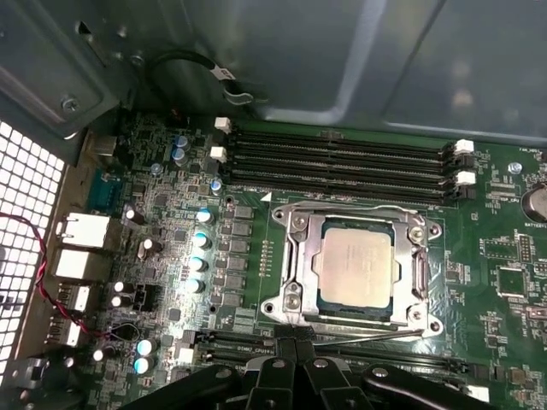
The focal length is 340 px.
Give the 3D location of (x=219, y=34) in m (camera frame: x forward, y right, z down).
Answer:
(0.162, -0.026, -0.084)

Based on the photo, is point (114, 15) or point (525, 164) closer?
point (114, 15)

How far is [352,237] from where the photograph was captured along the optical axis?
196 mm

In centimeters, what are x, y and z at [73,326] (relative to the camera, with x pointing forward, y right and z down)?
(17.8, -10.6, 6.3)

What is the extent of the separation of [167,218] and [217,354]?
85mm

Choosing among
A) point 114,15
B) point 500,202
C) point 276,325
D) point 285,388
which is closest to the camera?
point 285,388

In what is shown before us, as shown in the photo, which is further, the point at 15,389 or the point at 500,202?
the point at 500,202

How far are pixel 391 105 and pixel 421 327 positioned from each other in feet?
0.42

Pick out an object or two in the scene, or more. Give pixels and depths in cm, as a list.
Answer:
- cpu cover [414,233]: 19.8 cm

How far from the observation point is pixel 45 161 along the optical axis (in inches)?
6.50

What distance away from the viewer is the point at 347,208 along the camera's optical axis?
204mm

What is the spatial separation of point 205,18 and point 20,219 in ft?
0.40

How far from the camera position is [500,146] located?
0.22 m

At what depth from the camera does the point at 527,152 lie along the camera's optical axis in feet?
0.71

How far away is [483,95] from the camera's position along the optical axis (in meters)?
0.18

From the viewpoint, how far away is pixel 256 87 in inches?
7.90

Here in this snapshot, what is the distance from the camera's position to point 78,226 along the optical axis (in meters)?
0.18

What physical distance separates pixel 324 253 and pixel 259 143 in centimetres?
8.2
